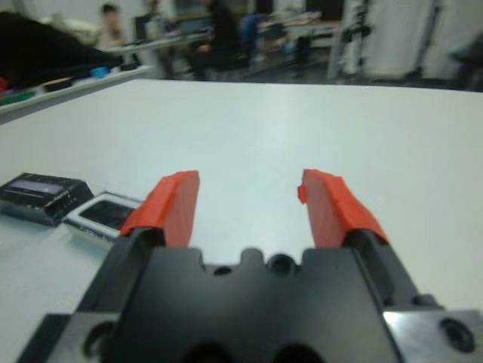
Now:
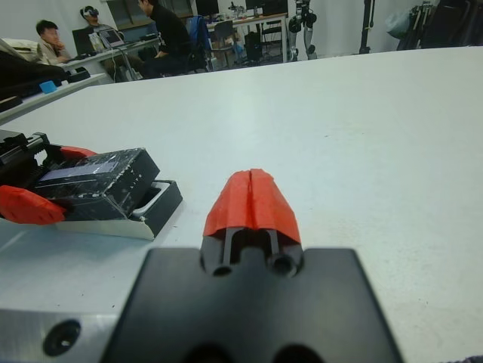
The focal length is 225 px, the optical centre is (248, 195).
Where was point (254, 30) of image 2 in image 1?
[304, 35]
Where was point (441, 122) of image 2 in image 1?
[474, 191]
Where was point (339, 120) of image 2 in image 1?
[363, 166]
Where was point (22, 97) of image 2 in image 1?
[75, 79]
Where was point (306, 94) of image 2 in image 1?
[337, 127]
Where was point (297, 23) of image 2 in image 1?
[349, 34]
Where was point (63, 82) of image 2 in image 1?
[115, 69]
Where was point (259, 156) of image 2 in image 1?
[272, 193]
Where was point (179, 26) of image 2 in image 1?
[231, 24]
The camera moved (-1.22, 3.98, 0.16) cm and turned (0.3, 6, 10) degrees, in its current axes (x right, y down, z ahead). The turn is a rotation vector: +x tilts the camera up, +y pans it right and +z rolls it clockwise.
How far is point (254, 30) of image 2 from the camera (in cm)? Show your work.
In image 1: (304, 35)
Lens distortion: small
Without the rotation = (304, 35) rotated by (-0.3, -6, -10) degrees = (252, 34)
Shift in y = 34 - 30 = 4 px, too small to triangulate
Estimated depth ≈ 307.6 cm
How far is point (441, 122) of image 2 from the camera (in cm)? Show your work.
In image 1: (474, 191)
Lens distortion: small
Without the rotation = (474, 191) rotated by (-0.3, -6, -10) degrees = (428, 159)
Shift in y = 159 - 122 = 37 px
Pixels from centre = 159 - 195 = -36 px
Depth = (focal length · move down - pixels from centre · move ahead) / shift = (225 · 3.98 - (-36) · 0.16) / 37 = (895.5 - (-5.76)) / 37 = 901.26 / 37 = 24.4 cm
